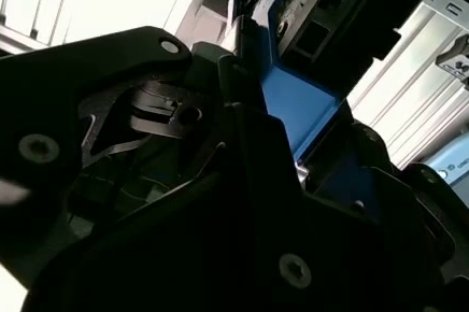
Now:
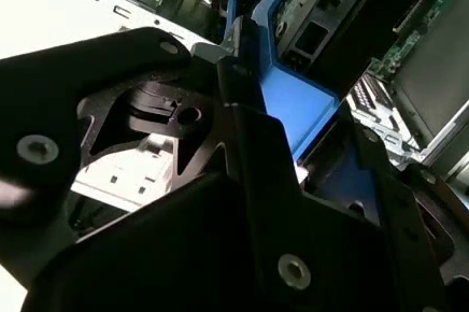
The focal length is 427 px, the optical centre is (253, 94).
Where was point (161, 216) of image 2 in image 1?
on the gripper
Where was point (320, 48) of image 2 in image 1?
moved
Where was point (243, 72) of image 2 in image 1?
on the gripper
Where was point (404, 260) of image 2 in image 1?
on the gripper
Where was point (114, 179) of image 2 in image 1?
hidden
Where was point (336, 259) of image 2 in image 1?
on the gripper
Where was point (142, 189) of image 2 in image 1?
hidden
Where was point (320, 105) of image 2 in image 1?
moved
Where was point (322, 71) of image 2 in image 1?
moved
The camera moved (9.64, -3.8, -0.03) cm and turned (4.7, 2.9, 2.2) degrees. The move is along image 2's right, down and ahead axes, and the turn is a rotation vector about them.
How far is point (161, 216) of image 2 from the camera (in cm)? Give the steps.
Same point in image 1: it moves with the camera, so can't triangulate
Depth ≈ 7.2 cm
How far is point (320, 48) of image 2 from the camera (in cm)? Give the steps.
Same point in image 1: it moved, so can't triangulate
Depth ≈ 13.0 cm
